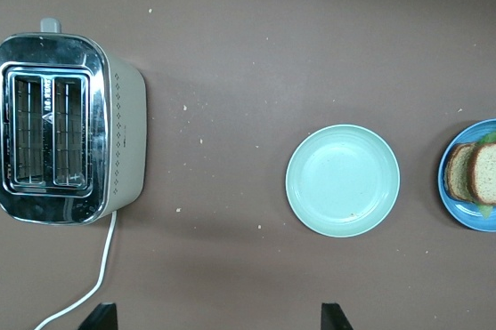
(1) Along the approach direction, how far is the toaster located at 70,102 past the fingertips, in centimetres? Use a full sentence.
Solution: Along the gripper's pointing direction, the toaster located at 70,102 lies ahead of the fingertips by 31.8 centimetres.
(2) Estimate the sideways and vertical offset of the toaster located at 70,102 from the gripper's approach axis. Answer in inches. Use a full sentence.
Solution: In gripper coordinates, pointing the fingers straight at the toaster located at 70,102 calls for a shift of 8.9 inches to the left and 5.5 inches up.
